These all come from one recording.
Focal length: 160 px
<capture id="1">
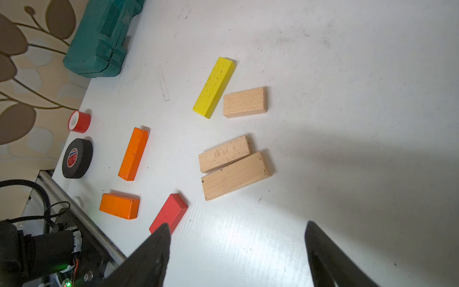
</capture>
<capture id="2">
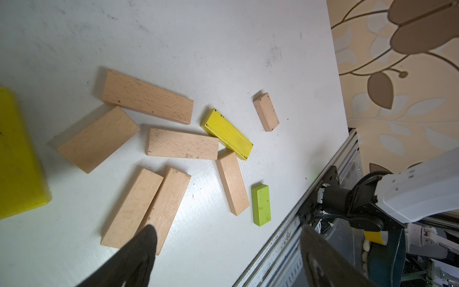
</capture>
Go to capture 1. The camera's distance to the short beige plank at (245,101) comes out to two hundred eighteen millimetres.
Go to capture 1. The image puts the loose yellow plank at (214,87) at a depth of two hundred fifty millimetres.
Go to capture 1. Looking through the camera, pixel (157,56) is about three hundred fifty-five millimetres away.
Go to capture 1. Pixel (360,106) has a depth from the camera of one hundred seventy-one millimetres.
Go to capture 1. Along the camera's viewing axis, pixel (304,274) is one hundred sixty-three millimetres out.
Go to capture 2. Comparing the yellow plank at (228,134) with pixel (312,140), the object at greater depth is pixel (312,140).
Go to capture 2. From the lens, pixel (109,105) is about one hundred sixty-two millimetres away.
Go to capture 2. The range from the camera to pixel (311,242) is eighty-two millimetres.
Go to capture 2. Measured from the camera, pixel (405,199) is two hundred fifty millimetres away.
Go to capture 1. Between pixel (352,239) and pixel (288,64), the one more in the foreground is pixel (352,239).
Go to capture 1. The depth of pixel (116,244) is two hundred eighty-nine millimetres.
